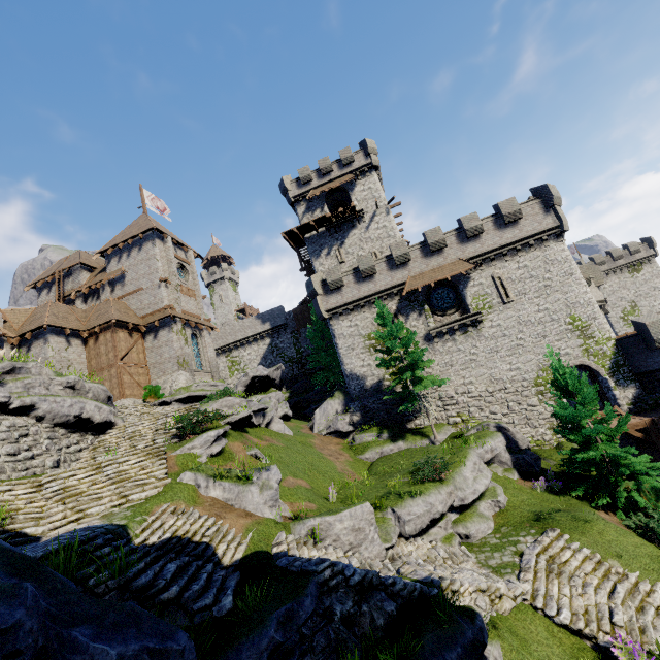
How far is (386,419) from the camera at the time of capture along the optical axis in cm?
2570

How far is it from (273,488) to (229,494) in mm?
1575

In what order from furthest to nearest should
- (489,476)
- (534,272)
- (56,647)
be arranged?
1. (534,272)
2. (489,476)
3. (56,647)

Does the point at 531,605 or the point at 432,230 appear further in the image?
the point at 432,230

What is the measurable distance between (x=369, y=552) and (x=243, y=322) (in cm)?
3770

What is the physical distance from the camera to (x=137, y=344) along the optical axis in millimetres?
28734

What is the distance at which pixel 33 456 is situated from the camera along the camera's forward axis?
44.8ft

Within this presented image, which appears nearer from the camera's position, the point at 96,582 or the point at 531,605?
the point at 96,582

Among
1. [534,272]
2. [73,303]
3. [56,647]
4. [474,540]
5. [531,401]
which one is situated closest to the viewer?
[56,647]

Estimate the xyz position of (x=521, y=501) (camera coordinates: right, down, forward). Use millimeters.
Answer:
(9230, 8284, 15922)

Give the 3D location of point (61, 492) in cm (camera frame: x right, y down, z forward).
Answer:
(-915, 553, 1124)

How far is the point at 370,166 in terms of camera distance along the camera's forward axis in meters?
36.4

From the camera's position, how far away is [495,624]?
31.0 feet

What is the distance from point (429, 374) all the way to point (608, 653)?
17934 millimetres

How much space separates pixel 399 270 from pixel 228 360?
28.3 metres

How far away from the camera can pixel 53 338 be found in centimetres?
2498

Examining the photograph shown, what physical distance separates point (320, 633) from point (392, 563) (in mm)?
5128

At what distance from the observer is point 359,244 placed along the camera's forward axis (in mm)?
35469

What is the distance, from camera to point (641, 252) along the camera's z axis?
51656 mm

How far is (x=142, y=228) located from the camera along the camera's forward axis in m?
32.2

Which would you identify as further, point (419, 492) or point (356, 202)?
point (356, 202)

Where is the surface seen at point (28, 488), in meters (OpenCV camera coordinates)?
(-10.42, 5.47, 11.40)

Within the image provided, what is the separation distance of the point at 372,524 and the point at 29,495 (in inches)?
461
